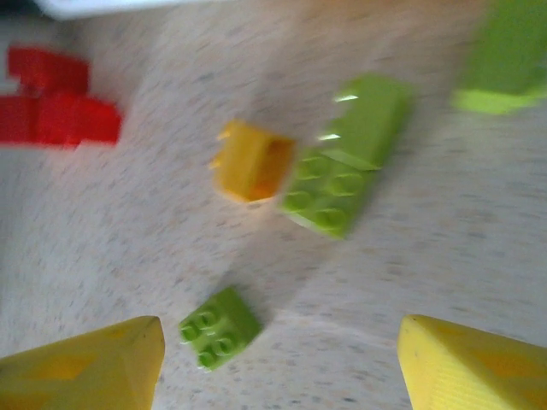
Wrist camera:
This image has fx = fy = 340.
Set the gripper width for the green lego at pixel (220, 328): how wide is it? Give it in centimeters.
About 3.5 centimeters, judging by the image.
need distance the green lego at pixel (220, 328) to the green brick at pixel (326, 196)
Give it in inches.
Around 3.5 inches, point to point.
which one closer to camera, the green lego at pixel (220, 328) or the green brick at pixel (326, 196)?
The green brick is nearer.
